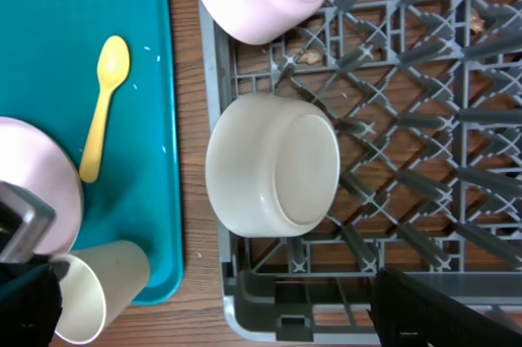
Is the pink bowl at column 258, row 8 on the gripper's right or left side? -> Aligning the TCP with the pink bowl at column 258, row 8 requires a shift to the right.
is it lined up with the cream bowl at column 274, row 165 within 0.9 in or not
Write 1 for yes and 0 for no. -> 0
Along the approach direction, how far is the cream bowl at column 274, row 165 past the fingertips? (Unit: inches) -> The remaining forward travel before the fingers are even with the cream bowl at column 274, row 165 is 5 in.
How far do I need to slide sideways to line up with the pink plate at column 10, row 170? (Unit: inches) -> Relative to the jaws, the side-to-side position of the pink plate is 10 in to the left.
How much more must the gripper move forward for its fingers to be level with the pink bowl at column 258, row 8? (Unit: inches) -> In the pointing direction, the distance still to close between the jaws and the pink bowl at column 258, row 8 is 7 in.
Determine whether the yellow spoon is positioned to the right of the gripper in the frame. Write 1 for yes and 0 for no. -> 0
What vertical jog, in the gripper's frame, puts the fingertips in line with the pink bowl at column 258, row 8? (Unit: inches) -> Aligning the fingers with the pink bowl at column 258, row 8, as seen in the wrist camera, takes a vertical move of 3 in up.
